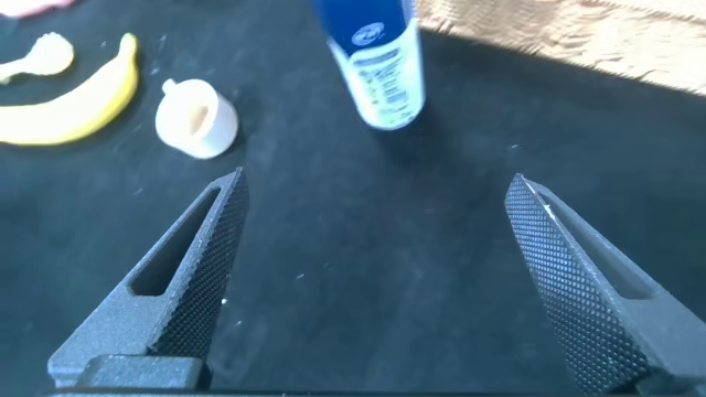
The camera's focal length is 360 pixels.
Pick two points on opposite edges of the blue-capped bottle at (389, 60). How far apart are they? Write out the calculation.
True span ≈ 4.9 cm
Endpoints: (339, 67), (420, 56)
Span in the image = sqrt((420 - 339)^2 + (67 - 56)^2) = 82 px
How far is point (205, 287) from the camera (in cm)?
9.6
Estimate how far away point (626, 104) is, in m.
0.242
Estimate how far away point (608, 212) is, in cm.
22.9
